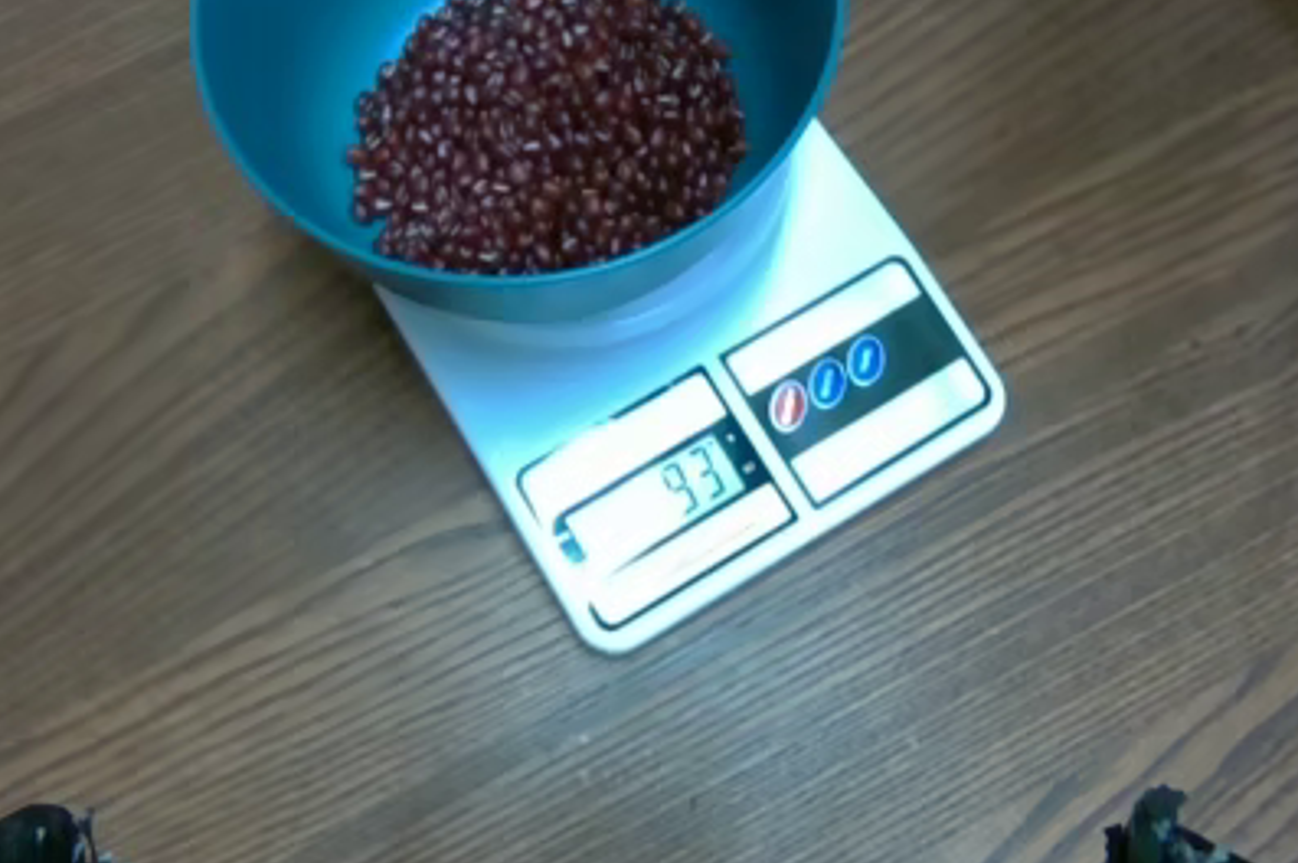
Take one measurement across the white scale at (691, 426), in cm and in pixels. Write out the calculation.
Actual span ≈ 15.2 cm
Opposite edges: (490, 481), (903, 234)
Span in the image = √((903 - 490)² + (481 - 234)²) = 481 px
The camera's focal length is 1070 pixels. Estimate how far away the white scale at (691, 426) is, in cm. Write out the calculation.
Distance from the camera = focal length × actual span / span in the image = 1070 × 15.2 / 481 = 33.8 cm
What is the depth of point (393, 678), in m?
0.327
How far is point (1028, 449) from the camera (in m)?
0.340
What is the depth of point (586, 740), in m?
0.320
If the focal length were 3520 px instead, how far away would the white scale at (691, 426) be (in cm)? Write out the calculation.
Distance from the camera = focal length × actual span / span in the image = 3520 × 15.2 / 481 = 111.2 cm
